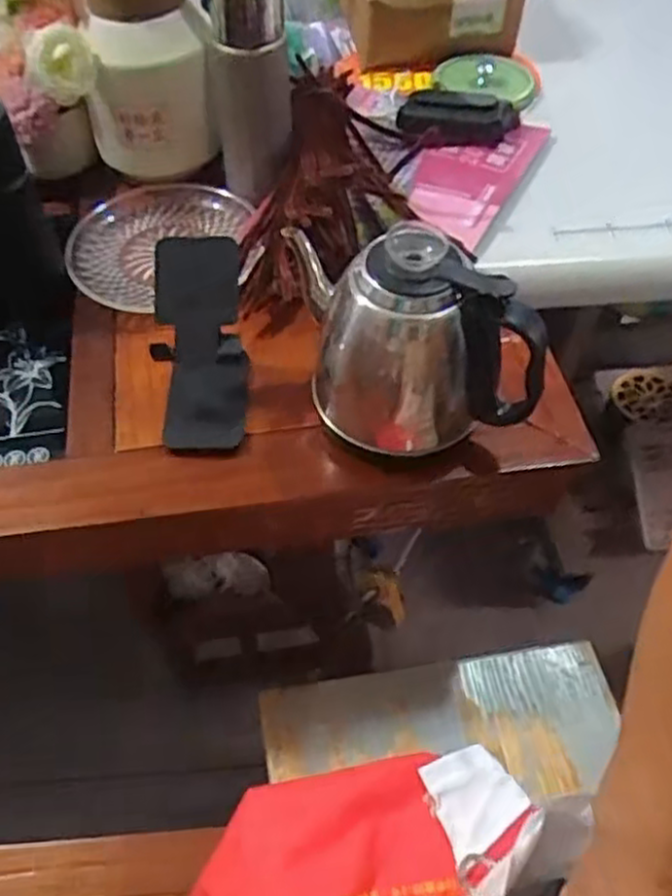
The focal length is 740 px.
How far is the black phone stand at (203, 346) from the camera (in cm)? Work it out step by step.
Opposite edges: (195, 237), (209, 452)
Actual span ≈ 17.3 cm
Span in the image = √((209 − 195)² + (452 − 237)²) = 215 px
Depth = focal length × actual span ÷ span in the image = 740 × 17.3 ÷ 215 = 59.5 cm
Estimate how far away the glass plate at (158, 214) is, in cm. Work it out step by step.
Opposite edges: (92, 300), (226, 189)
Actual span ≈ 17.6 cm
Span in the image = √((226 − 92)² + (300 − 189)²) = 174 px
Depth = focal length × actual span ÷ span in the image = 740 × 17.6 ÷ 174 = 74.9 cm
